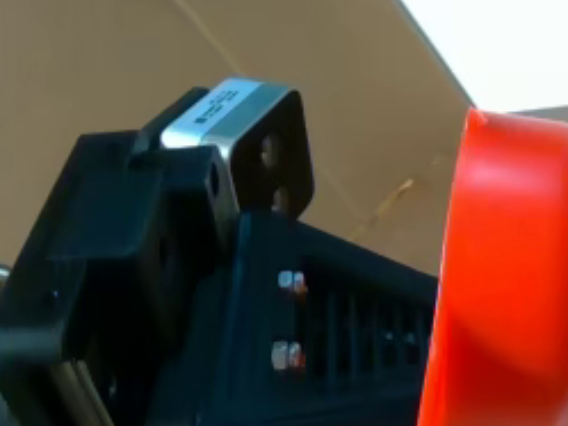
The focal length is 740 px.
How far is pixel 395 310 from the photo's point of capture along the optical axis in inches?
6.22

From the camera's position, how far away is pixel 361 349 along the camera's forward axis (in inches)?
5.83

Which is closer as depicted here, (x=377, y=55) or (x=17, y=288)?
(x=17, y=288)

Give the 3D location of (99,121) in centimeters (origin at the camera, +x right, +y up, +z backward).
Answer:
(-20.0, 10.0, -87.6)

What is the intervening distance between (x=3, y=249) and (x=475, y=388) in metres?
0.829

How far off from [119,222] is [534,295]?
0.073m

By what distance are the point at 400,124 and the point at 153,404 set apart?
879 millimetres

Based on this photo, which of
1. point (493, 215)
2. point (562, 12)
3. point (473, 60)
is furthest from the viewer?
point (473, 60)

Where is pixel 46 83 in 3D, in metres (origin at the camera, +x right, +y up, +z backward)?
(-0.249, 0.138, -0.859)

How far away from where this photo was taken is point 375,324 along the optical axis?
155 mm

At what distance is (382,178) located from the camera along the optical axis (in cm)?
97.1

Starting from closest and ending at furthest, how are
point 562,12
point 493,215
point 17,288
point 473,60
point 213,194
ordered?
point 493,215
point 17,288
point 213,194
point 562,12
point 473,60

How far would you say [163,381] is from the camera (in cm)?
13.1

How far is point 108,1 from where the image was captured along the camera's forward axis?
2.861ft

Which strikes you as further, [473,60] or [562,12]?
[473,60]

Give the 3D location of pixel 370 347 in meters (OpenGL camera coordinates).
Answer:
(0.018, -0.027, -0.149)

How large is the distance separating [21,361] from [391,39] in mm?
904

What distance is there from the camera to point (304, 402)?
0.421 feet

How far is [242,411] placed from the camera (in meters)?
0.125

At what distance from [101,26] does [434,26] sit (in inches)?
15.70

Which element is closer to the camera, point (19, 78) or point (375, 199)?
point (19, 78)

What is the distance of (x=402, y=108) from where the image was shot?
38.36 inches

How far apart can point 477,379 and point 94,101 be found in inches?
32.49
